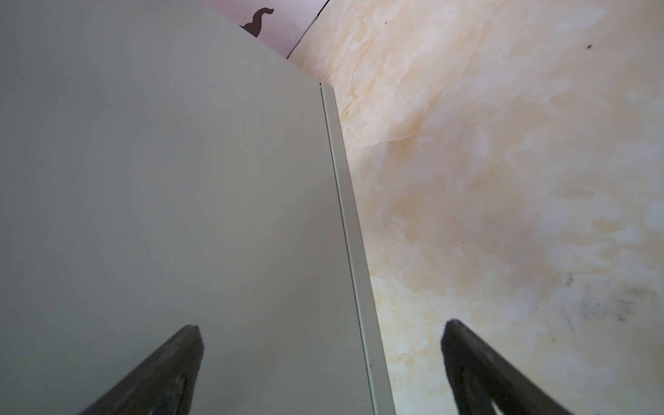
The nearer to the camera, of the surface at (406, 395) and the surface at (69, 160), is the surface at (69, 160).
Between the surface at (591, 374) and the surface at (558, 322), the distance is 0.021 meters.
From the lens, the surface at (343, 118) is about 0.282 meters away.
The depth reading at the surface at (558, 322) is 0.137 meters.
